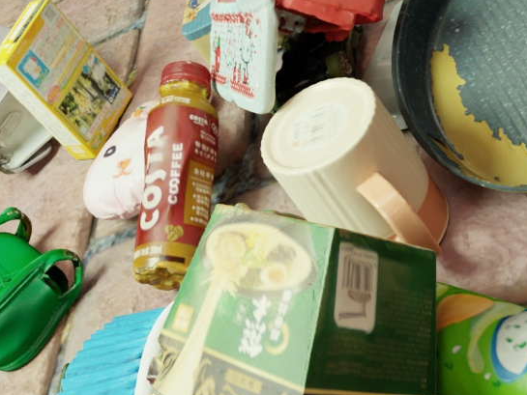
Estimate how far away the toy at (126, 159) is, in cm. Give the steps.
Opposite edges: (140, 104), (113, 220)
True span ≈ 10.4 cm
Span in pixels = √((140 − 113)² + (220 − 104)²) = 119 px
Focal length ≈ 890 px
Distance = focal length × true span ÷ span in pixels = 890 × 10.4 ÷ 119 = 77.8 cm
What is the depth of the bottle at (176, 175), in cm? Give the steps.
Opposite edges: (189, 61), (167, 290)
True span ≈ 17.6 cm
Span in pixels = √((189 − 167)² + (290 − 61)²) = 230 px
Distance = focal length × true span ÷ span in pixels = 890 × 17.6 ÷ 230 = 68.1 cm
